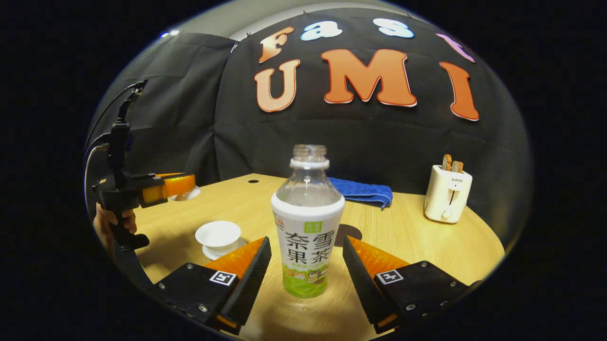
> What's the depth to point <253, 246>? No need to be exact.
5 in.
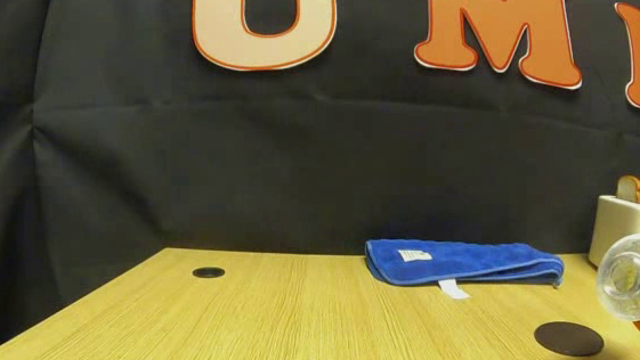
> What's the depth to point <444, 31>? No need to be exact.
23 in.
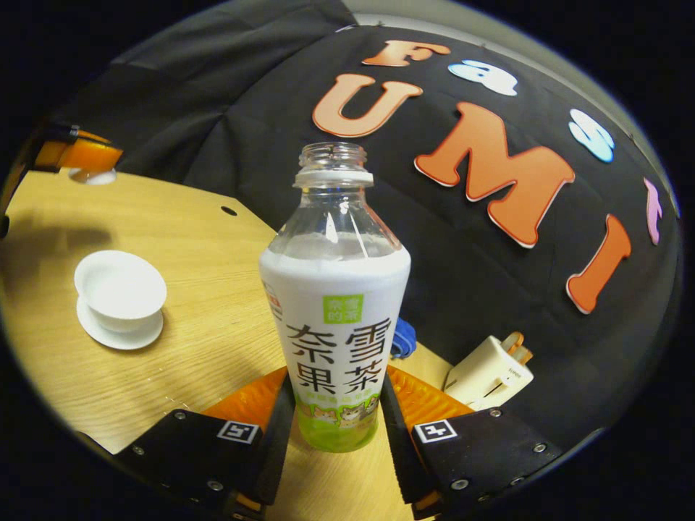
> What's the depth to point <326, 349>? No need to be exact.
3 in.
